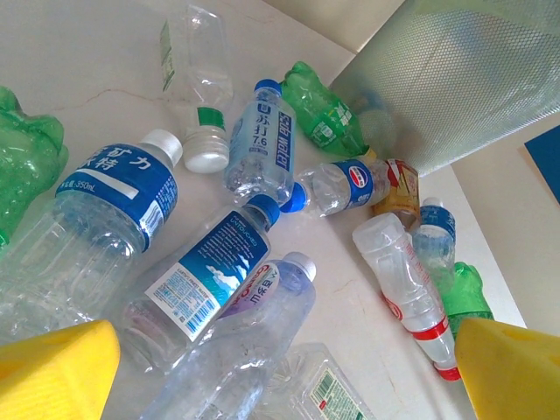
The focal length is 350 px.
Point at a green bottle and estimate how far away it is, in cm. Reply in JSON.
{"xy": [327, 122], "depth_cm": 41.9}
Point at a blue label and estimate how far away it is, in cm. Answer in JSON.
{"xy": [121, 174], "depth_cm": 20.4}
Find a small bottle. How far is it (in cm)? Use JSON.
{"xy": [411, 295], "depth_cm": 36.7}
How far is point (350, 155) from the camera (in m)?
0.451
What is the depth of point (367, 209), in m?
0.464
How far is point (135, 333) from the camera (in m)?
0.191
